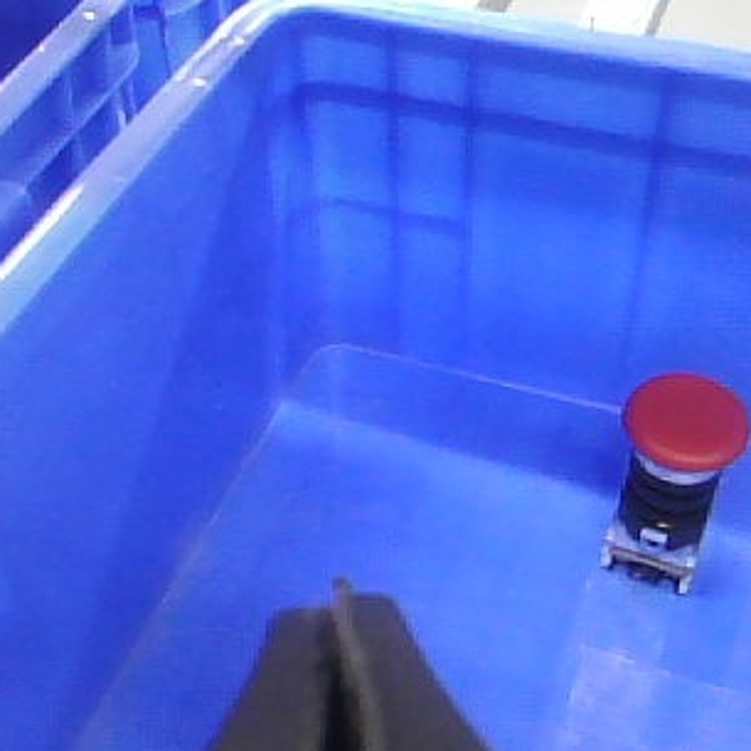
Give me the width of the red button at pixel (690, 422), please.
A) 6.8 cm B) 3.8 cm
B)

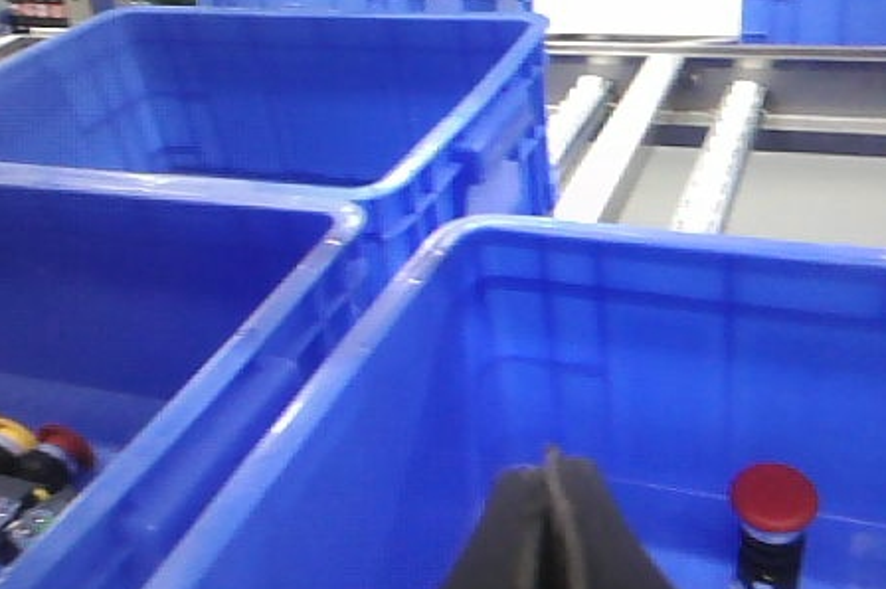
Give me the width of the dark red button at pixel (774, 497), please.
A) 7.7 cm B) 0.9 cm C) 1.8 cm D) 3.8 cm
D)

